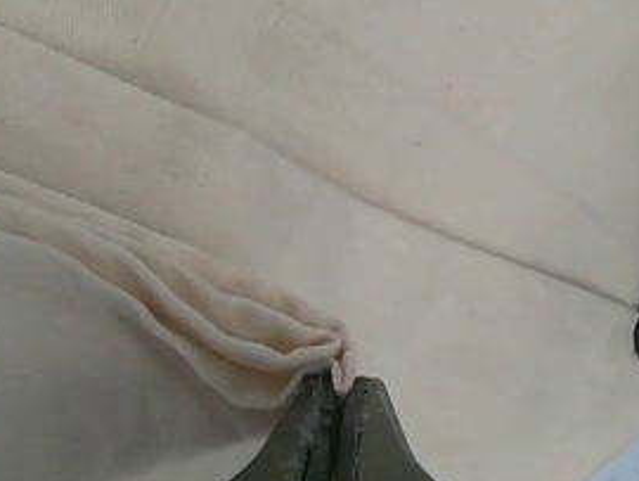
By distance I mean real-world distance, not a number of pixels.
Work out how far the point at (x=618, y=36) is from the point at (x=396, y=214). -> Around 8 cm.
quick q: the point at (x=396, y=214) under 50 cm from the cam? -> Yes.
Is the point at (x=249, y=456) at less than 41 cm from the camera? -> Yes.
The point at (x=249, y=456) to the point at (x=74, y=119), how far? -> Around 8 cm.
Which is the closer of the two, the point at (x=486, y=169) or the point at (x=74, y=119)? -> The point at (x=74, y=119).
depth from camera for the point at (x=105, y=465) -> Around 18 cm.
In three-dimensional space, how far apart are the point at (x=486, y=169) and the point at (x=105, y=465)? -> Around 11 cm.
